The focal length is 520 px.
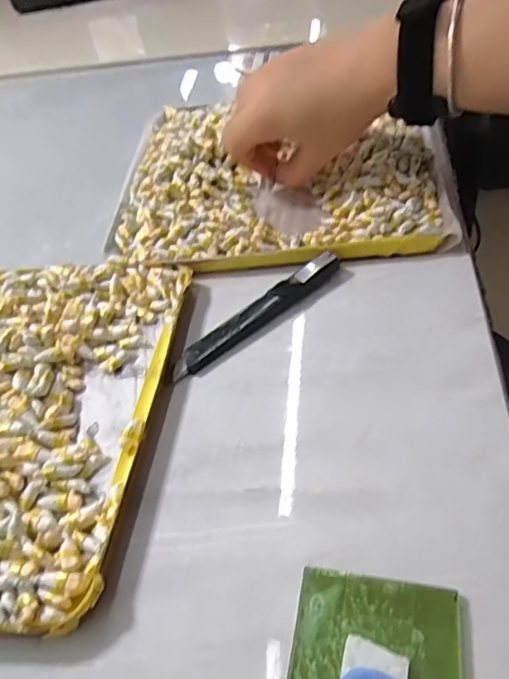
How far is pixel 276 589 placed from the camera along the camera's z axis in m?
0.206

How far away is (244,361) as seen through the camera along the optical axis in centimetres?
31.5

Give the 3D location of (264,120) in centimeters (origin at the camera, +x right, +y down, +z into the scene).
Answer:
(0.9, -13.6, 38.5)

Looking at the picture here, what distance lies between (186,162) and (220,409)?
0.229 m

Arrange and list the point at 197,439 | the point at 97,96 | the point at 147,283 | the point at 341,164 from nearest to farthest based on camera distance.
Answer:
the point at 197,439 < the point at 147,283 < the point at 341,164 < the point at 97,96

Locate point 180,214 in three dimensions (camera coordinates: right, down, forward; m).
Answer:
(-0.049, -0.080, 0.395)

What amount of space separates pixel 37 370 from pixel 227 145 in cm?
20.5

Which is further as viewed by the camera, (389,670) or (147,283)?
(147,283)

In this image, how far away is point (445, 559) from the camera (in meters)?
0.203

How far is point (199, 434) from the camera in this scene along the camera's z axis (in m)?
0.278

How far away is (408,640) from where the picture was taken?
177 millimetres

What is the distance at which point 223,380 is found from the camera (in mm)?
306

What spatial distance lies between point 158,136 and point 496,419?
37.4cm

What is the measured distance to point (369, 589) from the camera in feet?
0.641

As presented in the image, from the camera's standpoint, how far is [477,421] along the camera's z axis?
252 mm

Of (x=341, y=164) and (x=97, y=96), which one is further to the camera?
(x=97, y=96)

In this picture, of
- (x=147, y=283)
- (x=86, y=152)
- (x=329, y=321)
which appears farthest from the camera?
(x=86, y=152)

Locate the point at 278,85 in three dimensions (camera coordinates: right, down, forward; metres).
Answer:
(0.018, -0.154, 0.378)

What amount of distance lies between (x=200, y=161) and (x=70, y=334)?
18.7 cm

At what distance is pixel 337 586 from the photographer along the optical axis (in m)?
0.199

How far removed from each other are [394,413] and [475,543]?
0.267 feet

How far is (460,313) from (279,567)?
18.9 centimetres

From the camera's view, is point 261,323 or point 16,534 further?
point 261,323
